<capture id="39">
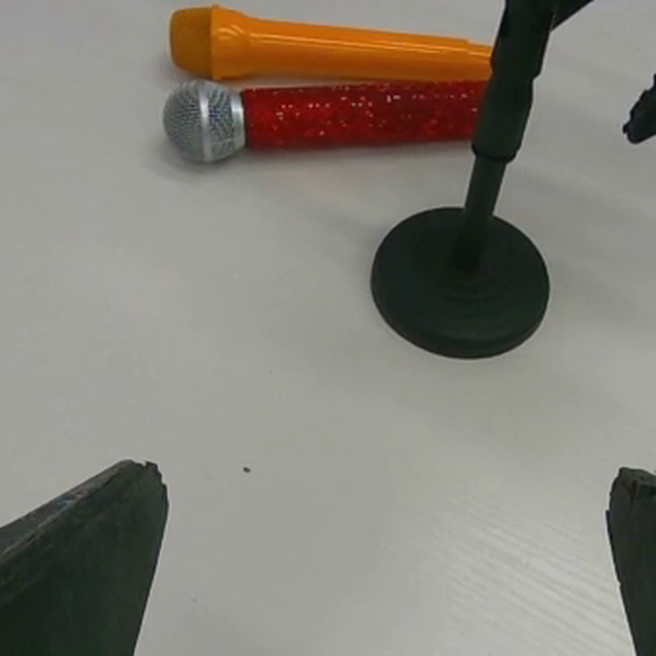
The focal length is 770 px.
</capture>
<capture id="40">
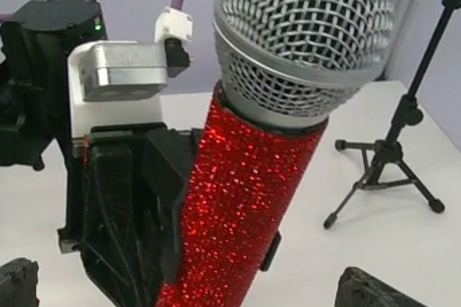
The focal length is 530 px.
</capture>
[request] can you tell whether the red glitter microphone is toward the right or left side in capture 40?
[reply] Right.
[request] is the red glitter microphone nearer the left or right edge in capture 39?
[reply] Left.
